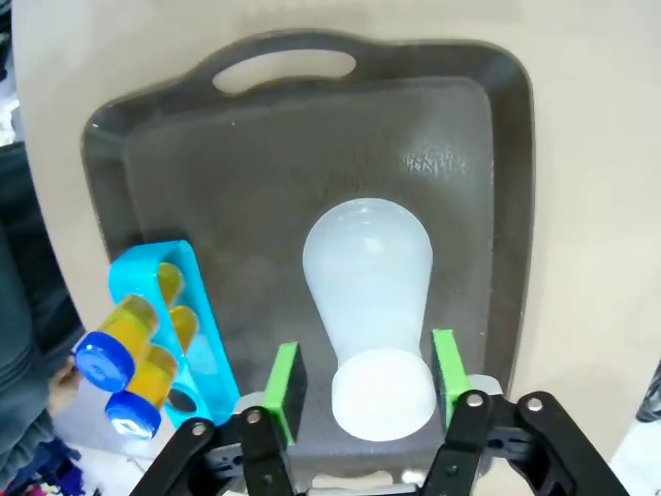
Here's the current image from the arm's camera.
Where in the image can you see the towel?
I can't see the towel here.
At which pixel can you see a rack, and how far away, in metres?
(169, 319), 0.215 m
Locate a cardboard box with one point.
I can't see the cardboard box here.
